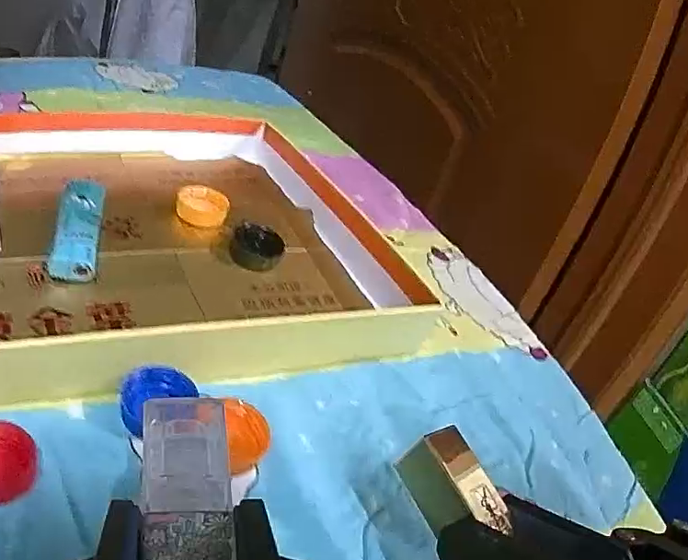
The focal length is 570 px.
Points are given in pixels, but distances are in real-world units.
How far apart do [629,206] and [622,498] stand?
42.4 centimetres

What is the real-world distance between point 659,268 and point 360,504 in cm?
52.5

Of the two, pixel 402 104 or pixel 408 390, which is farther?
pixel 402 104

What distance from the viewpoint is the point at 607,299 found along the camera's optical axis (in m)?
0.633

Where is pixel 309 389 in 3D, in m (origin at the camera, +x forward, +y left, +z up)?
(0.251, 0.015, -0.049)

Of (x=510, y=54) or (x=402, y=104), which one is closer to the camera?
(x=510, y=54)

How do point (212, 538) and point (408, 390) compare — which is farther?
point (408, 390)

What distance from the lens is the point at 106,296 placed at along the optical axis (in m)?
0.250

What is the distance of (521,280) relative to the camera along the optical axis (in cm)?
70.4

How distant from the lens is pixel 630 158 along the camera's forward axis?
602mm

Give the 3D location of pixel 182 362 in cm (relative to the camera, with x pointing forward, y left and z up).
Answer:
(21.7, 6.4, -3.3)

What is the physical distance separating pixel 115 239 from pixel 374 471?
0.587 ft

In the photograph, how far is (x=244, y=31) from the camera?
5.126ft

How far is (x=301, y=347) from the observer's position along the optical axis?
0.815 ft

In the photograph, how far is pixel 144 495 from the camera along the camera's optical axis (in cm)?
10.7

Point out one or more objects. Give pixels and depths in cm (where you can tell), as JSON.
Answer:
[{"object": "orange cap", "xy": [201, 205], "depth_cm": 32.0}, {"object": "black ring", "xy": [257, 245]}, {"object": "shallow tray", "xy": [105, 362], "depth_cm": 19.5}, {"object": "turquoise lighter", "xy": [79, 231], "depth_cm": 25.9}, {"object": "clear rectangular case", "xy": [192, 555]}]

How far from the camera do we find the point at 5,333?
8.25 inches

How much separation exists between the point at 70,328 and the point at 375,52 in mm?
862
